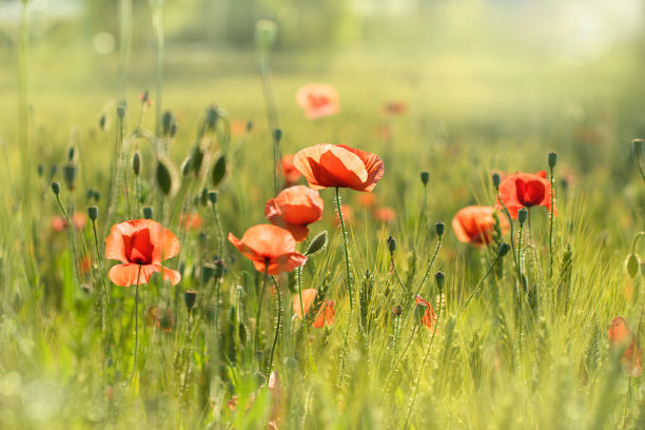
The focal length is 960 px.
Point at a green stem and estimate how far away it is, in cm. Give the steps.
Location: (346, 252)
Edge pixels: (336, 187), (352, 312)
Apparent span = √((352 − 336)² + (312 − 187)²) = 126 px
Physical span ≈ 10.2 cm
Depth = focal length × physical span ÷ apparent span = 960 × 10.2 ÷ 126 = 77.7 cm
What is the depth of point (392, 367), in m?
0.73
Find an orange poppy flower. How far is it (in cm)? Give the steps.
Location: (338, 167)
Edge pixels: (294, 161), (383, 173)
Apparent span = √((383 − 294)² + (173 − 161)²) = 90 px
Physical span ≈ 7.4 cm
Depth = focal length × physical span ÷ apparent span = 960 × 7.4 ÷ 90 = 78.9 cm
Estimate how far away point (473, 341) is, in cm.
79.7
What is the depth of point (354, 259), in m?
0.79
